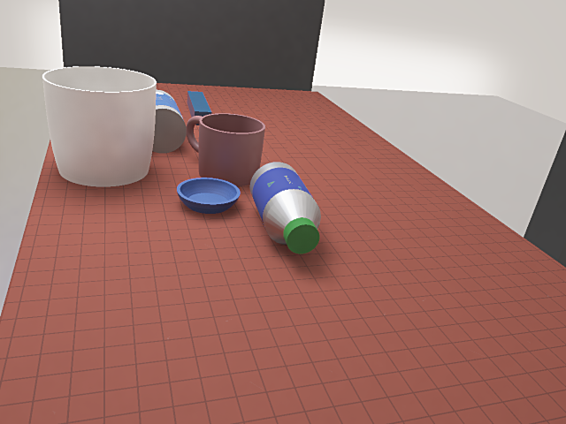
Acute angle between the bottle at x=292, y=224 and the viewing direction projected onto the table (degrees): 17°
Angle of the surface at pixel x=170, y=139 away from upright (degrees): 0°
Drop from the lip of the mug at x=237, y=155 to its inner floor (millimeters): 63mm
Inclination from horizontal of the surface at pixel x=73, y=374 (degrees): 0°
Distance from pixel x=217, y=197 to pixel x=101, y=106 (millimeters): 150mm
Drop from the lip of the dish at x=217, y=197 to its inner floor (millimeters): 14mm
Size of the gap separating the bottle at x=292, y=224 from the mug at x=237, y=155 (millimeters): 53mm
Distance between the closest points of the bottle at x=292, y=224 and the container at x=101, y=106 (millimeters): 127mm
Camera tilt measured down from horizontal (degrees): 26°
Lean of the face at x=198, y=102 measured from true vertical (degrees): 90°
